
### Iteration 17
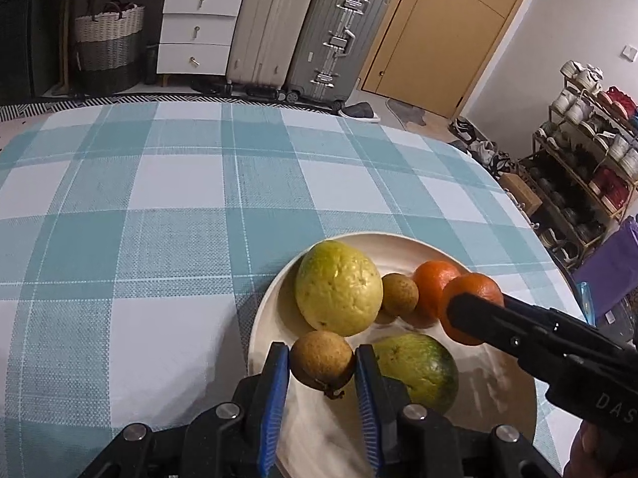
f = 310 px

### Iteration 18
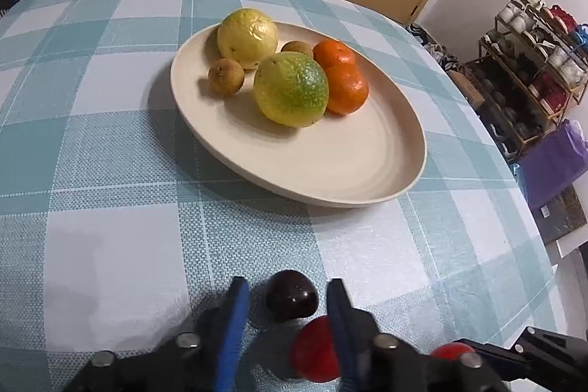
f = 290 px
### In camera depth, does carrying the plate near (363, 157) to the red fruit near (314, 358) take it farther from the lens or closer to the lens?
closer

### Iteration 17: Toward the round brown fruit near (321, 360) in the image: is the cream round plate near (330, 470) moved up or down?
up

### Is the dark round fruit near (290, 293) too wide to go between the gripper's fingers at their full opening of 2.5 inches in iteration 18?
no

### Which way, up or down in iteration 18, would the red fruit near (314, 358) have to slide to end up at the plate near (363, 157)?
up

